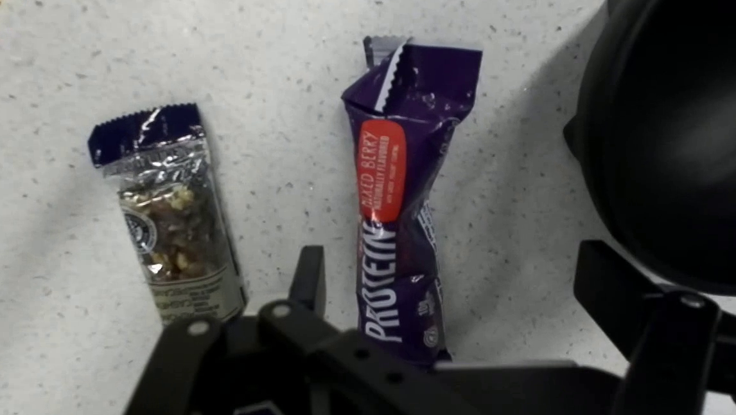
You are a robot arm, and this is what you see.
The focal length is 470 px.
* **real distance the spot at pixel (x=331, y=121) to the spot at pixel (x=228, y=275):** 3.1 inches
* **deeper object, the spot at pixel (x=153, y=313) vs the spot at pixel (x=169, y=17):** the spot at pixel (x=153, y=313)
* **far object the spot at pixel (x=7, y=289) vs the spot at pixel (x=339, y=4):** the spot at pixel (x=7, y=289)
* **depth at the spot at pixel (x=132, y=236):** 7.3 inches
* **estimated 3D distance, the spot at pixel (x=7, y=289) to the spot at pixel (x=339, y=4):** 7.5 inches
